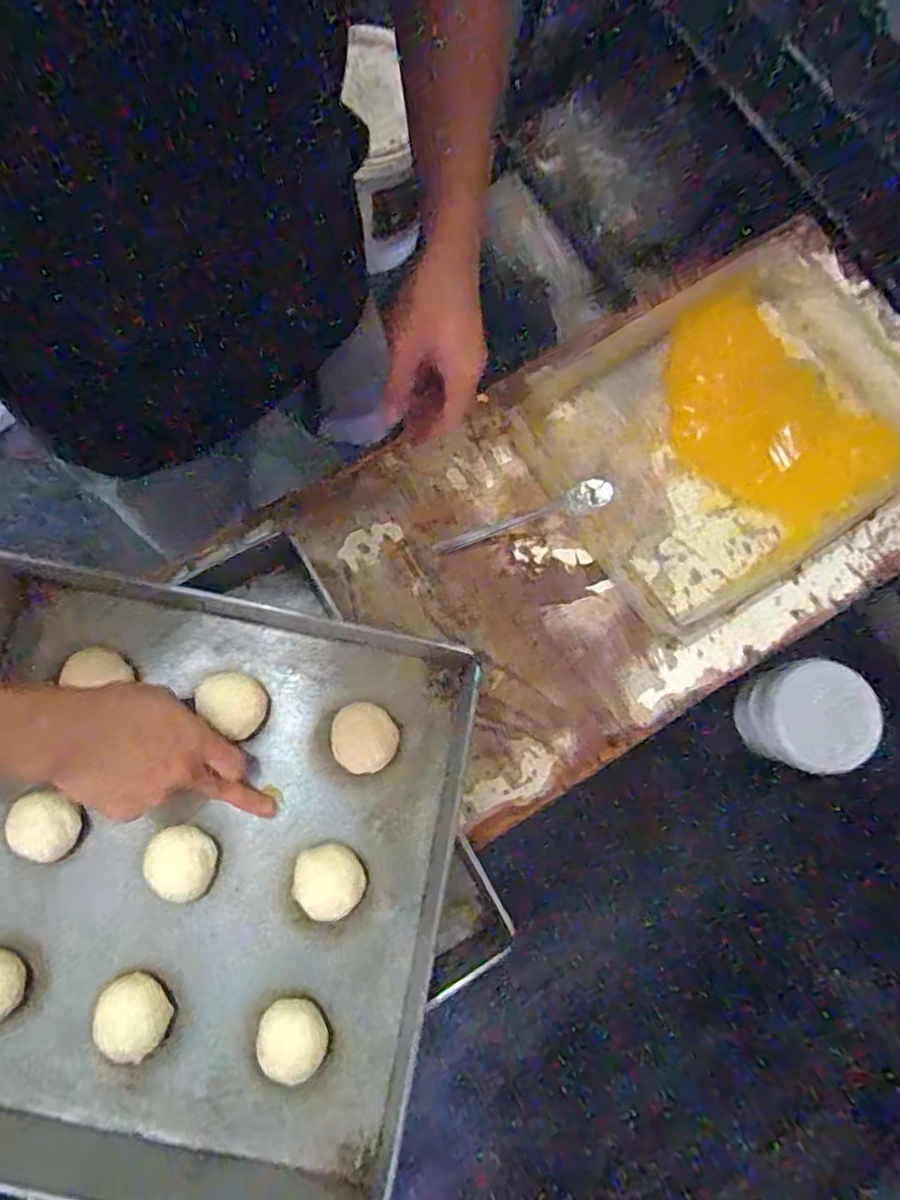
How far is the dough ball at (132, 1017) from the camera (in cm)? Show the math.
Endpoints: (134, 970), (134, 1065)
True span ≈ 7.5 cm
Apparent span = 1065 − 970 = 95 px
Focal length ≈ 600 px
Distance = focal length × true span ÷ apparent span = 600 × 7.5 ÷ 95 = 47.4 cm
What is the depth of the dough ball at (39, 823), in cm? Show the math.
Endpoints: (4, 827), (84, 827)
True span ≈ 6.6 cm
Apparent span = 84 − 4 = 80 px
Distance = focal length × true span ÷ apparent span = 600 × 6.6 ÷ 80 = 49.5 cm
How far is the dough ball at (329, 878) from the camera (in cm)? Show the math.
Endpoints: (329, 842), (329, 923)
True span ≈ 6.7 cm
Apparent span = 923 − 842 = 81 px
Distance = focal length × true span ÷ apparent span = 600 × 6.7 ÷ 81 = 49.6 cm
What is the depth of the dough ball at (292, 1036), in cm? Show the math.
Endpoints: (292, 996), (292, 1087)
True span ≈ 7.1 cm
Apparent span = 1087 − 996 = 91 px
Distance = focal length × true span ÷ apparent span = 600 × 7.1 ÷ 91 = 46.8 cm
